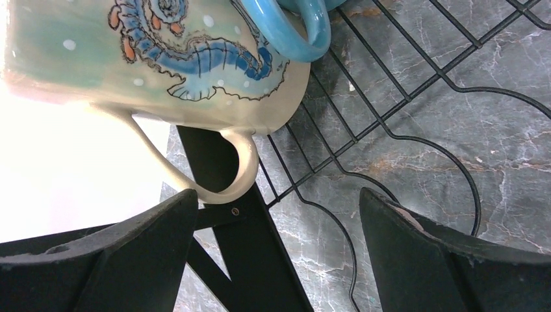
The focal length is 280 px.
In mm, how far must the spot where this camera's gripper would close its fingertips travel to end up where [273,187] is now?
86

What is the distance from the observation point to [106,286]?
7.1 cm

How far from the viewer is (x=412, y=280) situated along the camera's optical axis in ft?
0.288

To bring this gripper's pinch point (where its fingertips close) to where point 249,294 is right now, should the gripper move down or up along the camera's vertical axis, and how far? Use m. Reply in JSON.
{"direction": "down", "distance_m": 0.065}

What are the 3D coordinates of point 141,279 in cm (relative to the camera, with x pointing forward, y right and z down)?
(8.9, -4.4, 3.9)

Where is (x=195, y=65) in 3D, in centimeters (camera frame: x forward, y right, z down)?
(13.0, -3.9, -4.2)

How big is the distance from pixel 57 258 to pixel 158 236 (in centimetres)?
4.2

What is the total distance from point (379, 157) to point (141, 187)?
36.8cm

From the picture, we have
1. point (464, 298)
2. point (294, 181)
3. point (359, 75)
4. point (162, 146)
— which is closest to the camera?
point (464, 298)

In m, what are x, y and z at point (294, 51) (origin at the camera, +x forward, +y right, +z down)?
(0.133, 0.007, -0.050)

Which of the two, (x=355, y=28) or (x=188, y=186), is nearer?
(x=188, y=186)

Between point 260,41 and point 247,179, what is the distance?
85 mm

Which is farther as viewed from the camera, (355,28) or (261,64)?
(355,28)

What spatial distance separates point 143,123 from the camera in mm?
398

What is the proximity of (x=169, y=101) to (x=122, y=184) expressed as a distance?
1.103ft

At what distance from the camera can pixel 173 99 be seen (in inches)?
5.30

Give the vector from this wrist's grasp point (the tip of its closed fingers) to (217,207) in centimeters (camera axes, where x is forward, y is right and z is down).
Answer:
(3.1, -3.8, 1.4)

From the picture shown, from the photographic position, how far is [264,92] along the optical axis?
16.1cm

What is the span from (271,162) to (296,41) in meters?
0.123

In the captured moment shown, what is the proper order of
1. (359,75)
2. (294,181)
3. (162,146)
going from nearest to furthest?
(359,75) < (294,181) < (162,146)

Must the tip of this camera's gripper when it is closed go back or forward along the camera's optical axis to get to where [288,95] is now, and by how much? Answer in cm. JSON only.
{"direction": "forward", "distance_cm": 2.4}

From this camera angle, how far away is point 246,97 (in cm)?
15.6

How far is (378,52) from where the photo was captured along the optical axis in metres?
0.176

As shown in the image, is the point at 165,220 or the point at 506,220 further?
the point at 506,220

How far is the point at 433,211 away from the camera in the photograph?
15.7 centimetres

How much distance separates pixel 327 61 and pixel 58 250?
0.183m

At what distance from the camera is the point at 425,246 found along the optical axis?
8.0 centimetres
